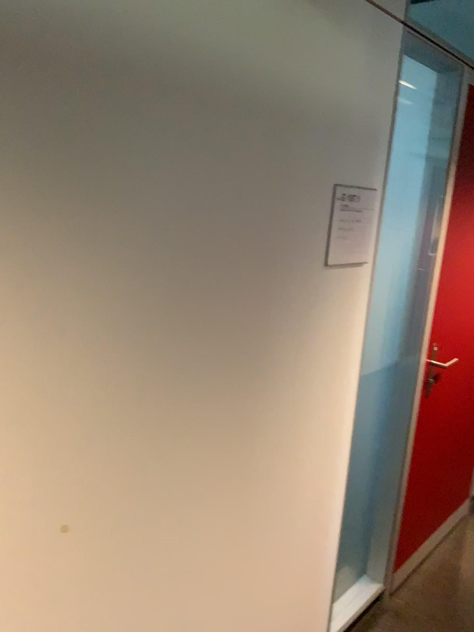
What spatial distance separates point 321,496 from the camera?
164 cm

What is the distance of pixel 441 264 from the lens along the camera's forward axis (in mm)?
1975

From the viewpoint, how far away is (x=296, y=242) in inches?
51.2

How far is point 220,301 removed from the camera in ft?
3.71

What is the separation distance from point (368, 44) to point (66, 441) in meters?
1.20

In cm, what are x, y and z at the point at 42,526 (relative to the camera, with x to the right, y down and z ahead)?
(-33, 37, 90)

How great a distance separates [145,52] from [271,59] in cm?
33

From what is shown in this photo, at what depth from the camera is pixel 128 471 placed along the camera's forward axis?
1028mm

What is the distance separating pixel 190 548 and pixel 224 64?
105 cm

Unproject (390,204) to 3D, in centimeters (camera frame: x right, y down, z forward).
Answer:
(55, -37, 189)

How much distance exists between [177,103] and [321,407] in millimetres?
955

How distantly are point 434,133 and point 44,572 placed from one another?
179cm

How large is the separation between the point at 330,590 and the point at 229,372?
4.21 ft

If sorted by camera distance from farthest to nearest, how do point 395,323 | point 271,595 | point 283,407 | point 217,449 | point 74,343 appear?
point 395,323 → point 271,595 → point 283,407 → point 217,449 → point 74,343

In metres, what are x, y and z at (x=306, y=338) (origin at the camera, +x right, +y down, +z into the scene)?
(0.19, 0.08, 1.41)

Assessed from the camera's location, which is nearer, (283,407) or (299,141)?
(299,141)

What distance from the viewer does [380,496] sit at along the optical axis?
2.19 metres

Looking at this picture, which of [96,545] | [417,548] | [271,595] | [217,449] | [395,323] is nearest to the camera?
[96,545]

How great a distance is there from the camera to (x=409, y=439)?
2.11 metres

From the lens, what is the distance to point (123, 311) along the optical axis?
3.09 ft

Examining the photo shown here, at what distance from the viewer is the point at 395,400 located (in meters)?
2.08

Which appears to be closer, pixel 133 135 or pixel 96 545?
pixel 133 135

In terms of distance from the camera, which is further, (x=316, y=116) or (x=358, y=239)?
(x=358, y=239)
